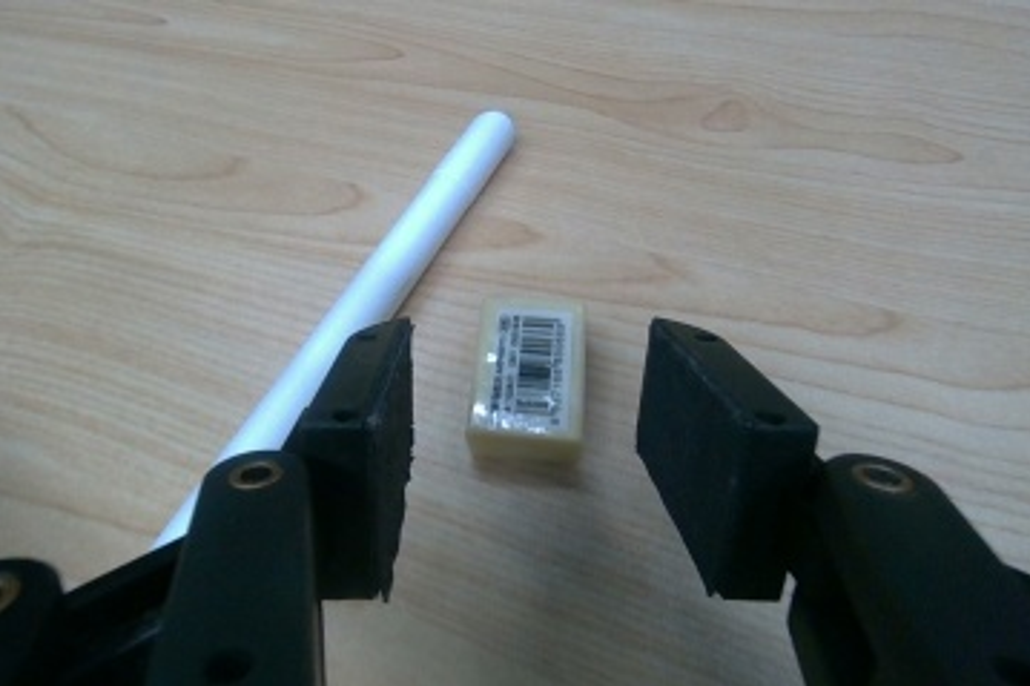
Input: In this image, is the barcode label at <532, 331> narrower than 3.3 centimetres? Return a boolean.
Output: True
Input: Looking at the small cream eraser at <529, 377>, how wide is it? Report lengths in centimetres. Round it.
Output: Something like 2 centimetres.
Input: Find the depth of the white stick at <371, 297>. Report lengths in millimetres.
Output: It's roughly 142 millimetres from the lens.
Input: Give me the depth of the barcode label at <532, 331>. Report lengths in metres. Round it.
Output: Around 0.13 metres.
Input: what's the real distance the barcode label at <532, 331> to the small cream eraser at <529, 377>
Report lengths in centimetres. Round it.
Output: Straight line: 1 centimetre.
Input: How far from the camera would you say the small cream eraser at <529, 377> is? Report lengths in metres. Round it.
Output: About 0.12 metres.
